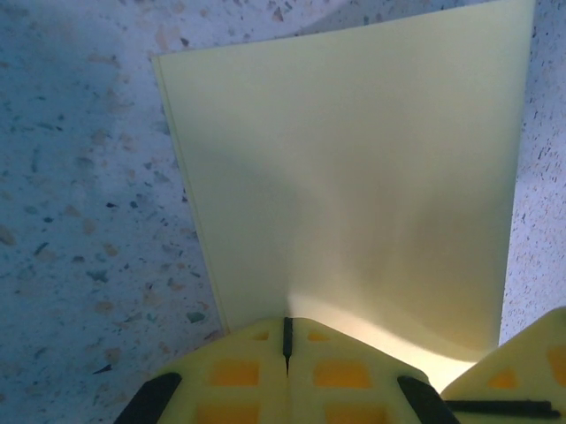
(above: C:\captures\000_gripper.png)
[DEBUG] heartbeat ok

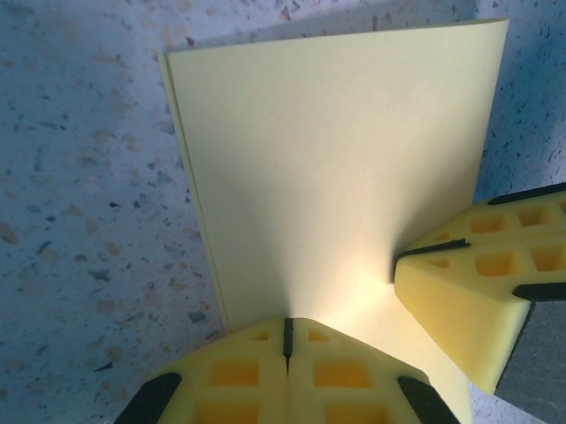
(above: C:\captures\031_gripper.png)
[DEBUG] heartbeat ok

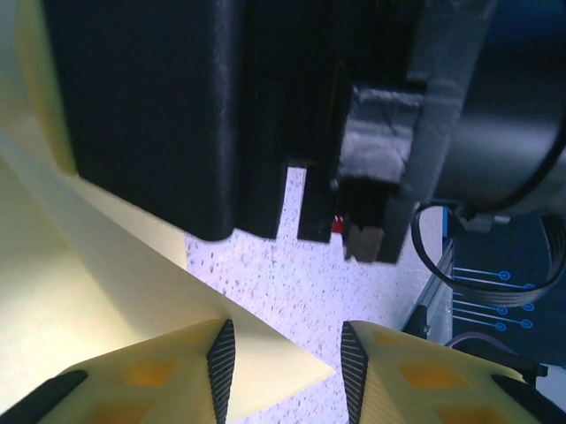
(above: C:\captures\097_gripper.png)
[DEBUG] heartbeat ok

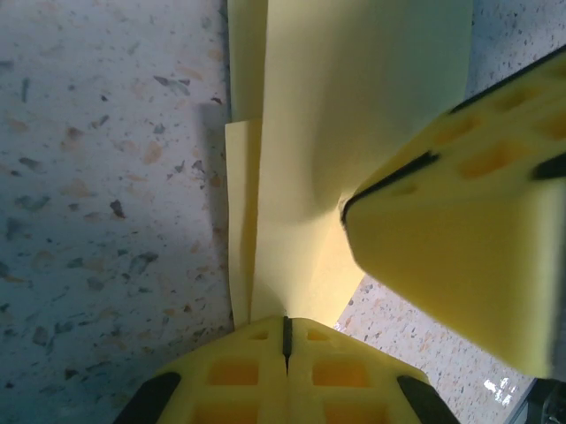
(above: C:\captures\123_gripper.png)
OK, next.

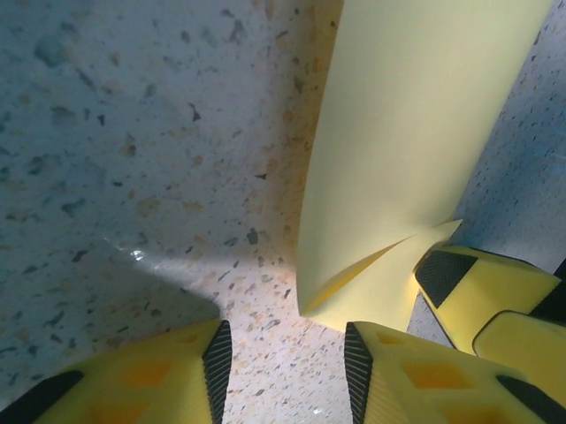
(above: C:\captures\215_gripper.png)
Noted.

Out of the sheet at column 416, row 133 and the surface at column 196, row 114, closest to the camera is the surface at column 196, row 114.
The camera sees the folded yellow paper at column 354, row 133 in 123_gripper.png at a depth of 9.4 centimetres.
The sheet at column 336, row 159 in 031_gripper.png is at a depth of 8.4 centimetres.
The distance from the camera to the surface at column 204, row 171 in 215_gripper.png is 6.7 centimetres.
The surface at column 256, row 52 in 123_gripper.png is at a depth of 7.3 centimetres.
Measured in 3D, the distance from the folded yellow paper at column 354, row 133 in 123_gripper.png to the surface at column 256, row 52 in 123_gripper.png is 3.5 centimetres.
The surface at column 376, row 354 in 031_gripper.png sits 7.0 centimetres from the camera.
